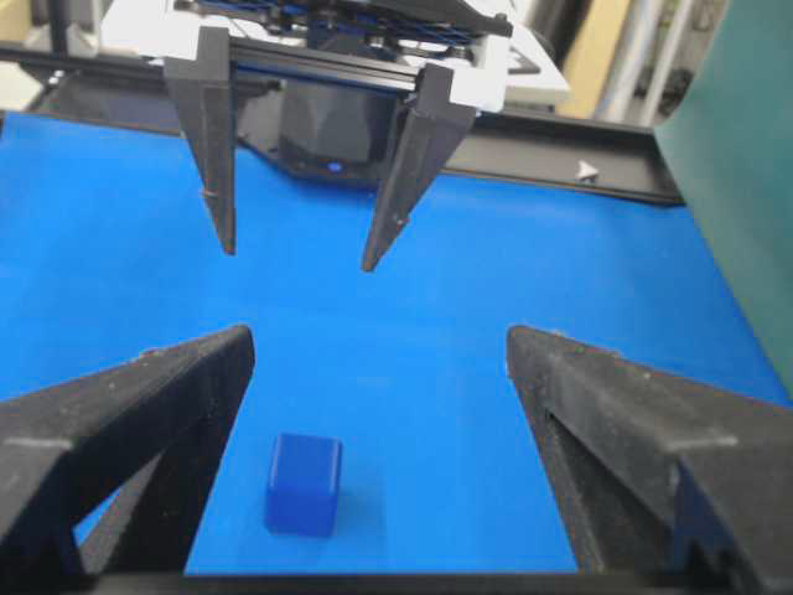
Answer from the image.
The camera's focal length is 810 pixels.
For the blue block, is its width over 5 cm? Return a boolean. false
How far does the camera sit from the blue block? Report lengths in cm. approx. 43.6 cm
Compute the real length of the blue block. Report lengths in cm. approx. 5.3 cm
